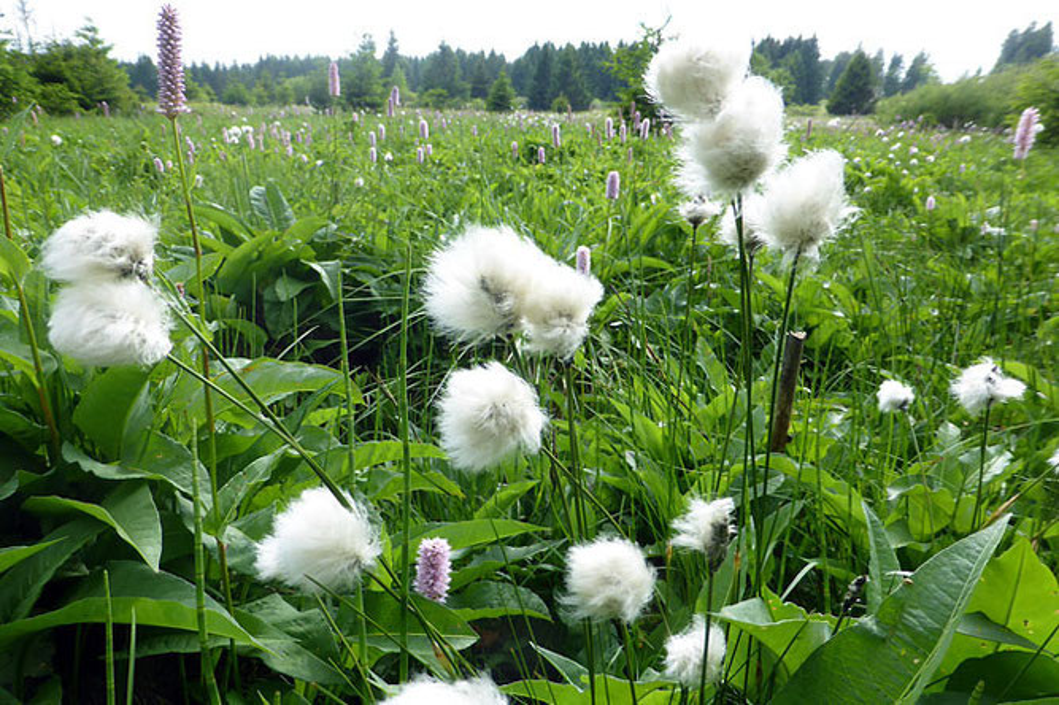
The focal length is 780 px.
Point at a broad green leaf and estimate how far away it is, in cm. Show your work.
Pixel: (258, 380)
Opposite edges: (172, 399), (335, 370)
Apparent size = sqrt((335 - 172)**2 + (399 - 370)**2) = 166 px
Physical size ~ 10.7 cm
Depth = focal length * physical size / apparent size = 780 * 10.7 / 166 = 50.3 cm
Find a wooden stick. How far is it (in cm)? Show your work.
Pixel: (786, 389)
Opposite edges: (777, 451), (797, 331)
Apparent size = sqrt((797 - 777)**2 + (451 - 331)**2) = 122 px
Physical size ~ 7.3 cm
Depth = focal length * physical size / apparent size = 780 * 7.3 / 122 = 46.7 cm
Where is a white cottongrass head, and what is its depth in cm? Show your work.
Pixel: (319, 543)
Opposite edges: (258, 558), (377, 529)
Apparent size = sqrt((377 - 258)**2 + (558 - 529)**2) = 122 px
Physical size ~ 4.1 cm
Depth = focal length * physical size / apparent size = 780 * 4.1 / 122 = 26.2 cm
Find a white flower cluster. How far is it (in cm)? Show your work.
Pixel: (747, 148)
Opposite edges: (666, 46), (820, 243)
Apparent size = sqrt((820 - 666)**2 + (243 - 46)**2) = 250 px
Physical size ~ 9.3 cm
Depth = focal length * physical size / apparent size = 780 * 9.3 / 250 = 29.0 cm
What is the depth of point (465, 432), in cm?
28.3
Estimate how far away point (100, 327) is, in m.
0.266
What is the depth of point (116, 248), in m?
0.270
